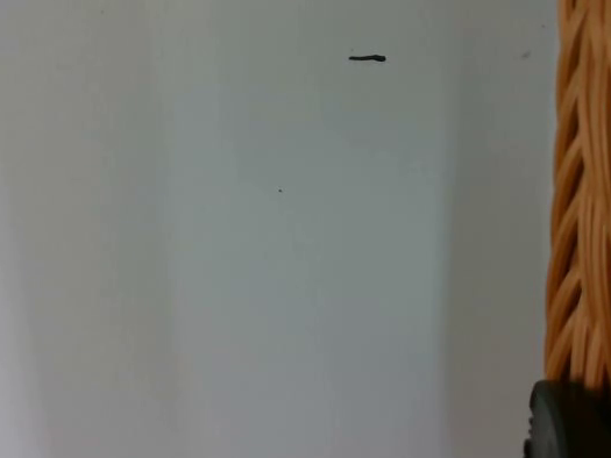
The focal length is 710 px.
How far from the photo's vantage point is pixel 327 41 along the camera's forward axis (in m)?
0.249

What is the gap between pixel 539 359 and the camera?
12.58 inches

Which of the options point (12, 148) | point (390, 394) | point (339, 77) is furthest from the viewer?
point (390, 394)

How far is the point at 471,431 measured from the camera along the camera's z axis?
0.315 metres

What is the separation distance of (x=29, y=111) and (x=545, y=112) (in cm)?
19.3

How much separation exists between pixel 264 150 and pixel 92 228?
6.3cm

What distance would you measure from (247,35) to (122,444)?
14.9cm

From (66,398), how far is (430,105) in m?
0.166

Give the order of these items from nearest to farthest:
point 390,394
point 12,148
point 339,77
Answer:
point 12,148, point 339,77, point 390,394

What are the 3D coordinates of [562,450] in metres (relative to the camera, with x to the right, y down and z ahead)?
(0.042, 0.036, 0.116)

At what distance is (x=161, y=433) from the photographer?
0.261 meters

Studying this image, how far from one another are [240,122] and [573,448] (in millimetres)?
161

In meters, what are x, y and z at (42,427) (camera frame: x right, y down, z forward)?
(-0.088, 0.067, 0.245)

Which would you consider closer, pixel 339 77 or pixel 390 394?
pixel 339 77

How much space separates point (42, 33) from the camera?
216 millimetres

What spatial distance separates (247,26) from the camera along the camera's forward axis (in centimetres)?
23.8

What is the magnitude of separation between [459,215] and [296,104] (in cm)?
8.4

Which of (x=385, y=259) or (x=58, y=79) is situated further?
(x=385, y=259)

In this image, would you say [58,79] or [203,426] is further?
[203,426]

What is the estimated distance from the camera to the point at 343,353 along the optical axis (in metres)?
0.281

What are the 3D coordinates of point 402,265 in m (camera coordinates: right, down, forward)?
(0.038, 0.015, 0.282)

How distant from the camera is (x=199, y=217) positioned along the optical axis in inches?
9.71

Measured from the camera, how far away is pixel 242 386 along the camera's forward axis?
0.268 m
